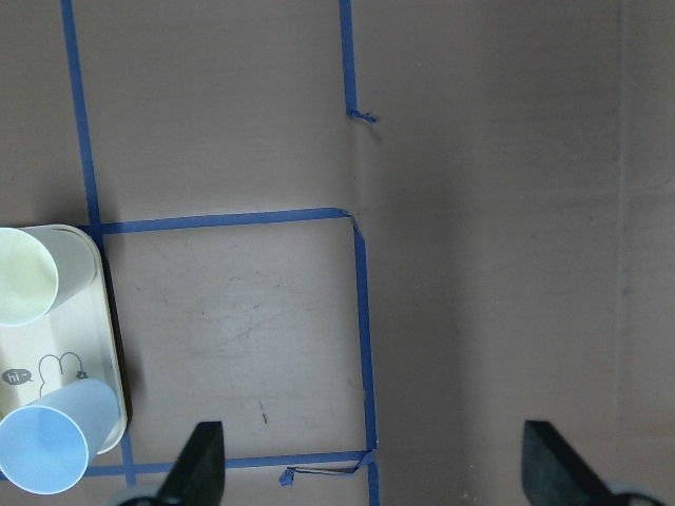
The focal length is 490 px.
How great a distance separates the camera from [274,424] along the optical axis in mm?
473

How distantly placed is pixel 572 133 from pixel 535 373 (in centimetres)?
22.6

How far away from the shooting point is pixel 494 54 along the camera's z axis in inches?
16.65

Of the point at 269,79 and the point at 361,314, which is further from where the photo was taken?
the point at 361,314

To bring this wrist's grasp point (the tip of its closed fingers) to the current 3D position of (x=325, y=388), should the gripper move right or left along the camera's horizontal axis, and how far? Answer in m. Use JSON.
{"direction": "left", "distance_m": 0.028}

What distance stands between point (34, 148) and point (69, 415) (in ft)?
0.773

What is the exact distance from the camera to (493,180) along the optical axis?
1.442 ft

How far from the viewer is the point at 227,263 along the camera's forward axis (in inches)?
17.69

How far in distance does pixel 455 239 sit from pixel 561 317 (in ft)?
0.417

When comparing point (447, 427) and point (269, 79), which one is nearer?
point (269, 79)

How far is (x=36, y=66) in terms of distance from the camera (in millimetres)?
422

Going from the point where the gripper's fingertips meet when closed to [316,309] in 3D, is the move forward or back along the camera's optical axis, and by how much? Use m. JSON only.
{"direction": "forward", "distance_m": 0.296}

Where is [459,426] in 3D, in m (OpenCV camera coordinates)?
(0.114, 0.170, 0.475)

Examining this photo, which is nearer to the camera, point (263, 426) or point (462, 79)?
point (462, 79)

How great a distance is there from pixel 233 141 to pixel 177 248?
0.361ft

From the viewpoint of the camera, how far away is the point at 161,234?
44.6 cm

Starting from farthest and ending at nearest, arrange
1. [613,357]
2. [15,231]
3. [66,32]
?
[613,357] → [66,32] → [15,231]

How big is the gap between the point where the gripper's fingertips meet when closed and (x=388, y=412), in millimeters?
328

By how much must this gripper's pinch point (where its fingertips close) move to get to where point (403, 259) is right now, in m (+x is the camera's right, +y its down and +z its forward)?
(0.045, -0.052, 0.289)

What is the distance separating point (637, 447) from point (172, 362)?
1.516 ft

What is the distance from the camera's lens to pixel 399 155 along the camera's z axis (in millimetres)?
435

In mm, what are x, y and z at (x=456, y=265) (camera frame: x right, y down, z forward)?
(105, 12, 451)

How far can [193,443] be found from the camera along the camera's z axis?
0.422 feet

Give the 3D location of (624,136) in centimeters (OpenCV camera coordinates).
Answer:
(25.3, -10.4, 43.5)

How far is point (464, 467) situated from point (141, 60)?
48.4 centimetres

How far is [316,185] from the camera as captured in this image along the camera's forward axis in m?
0.439

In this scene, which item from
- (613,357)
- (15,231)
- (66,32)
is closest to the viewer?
(15,231)
